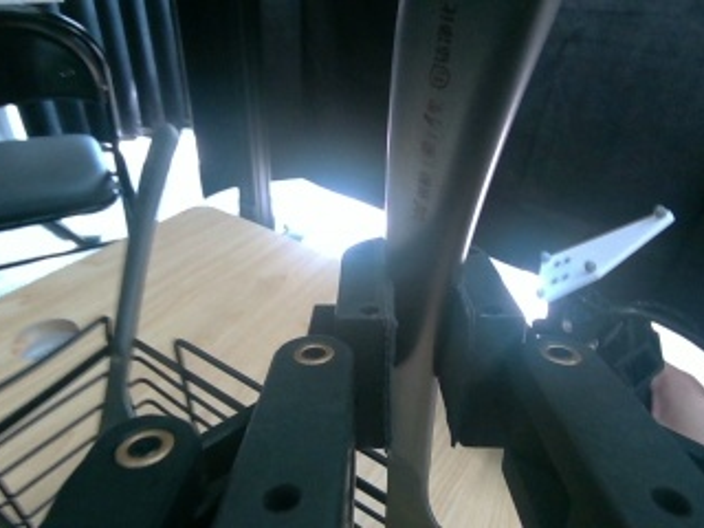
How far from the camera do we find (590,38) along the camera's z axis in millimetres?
942

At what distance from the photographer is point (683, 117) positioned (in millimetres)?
892

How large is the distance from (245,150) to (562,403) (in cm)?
150.6

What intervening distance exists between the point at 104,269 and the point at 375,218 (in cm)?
110.2

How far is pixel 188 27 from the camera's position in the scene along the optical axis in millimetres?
1248

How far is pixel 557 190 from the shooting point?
1.103 meters

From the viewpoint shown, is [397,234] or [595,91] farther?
[595,91]

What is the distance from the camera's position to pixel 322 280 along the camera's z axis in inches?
19.26

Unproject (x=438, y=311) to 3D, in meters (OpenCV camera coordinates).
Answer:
(0.016, 0.009, 0.089)

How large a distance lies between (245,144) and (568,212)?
3.090 feet

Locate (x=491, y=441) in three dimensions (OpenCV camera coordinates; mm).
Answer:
(25, 31, 84)

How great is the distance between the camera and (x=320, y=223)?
1.633m

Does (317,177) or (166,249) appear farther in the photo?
(317,177)

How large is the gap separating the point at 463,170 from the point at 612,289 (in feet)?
3.982

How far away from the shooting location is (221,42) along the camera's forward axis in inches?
50.95

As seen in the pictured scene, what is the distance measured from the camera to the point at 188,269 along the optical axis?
49.5cm

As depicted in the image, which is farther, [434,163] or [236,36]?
[236,36]

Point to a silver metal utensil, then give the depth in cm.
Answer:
(443, 144), 7.1 cm
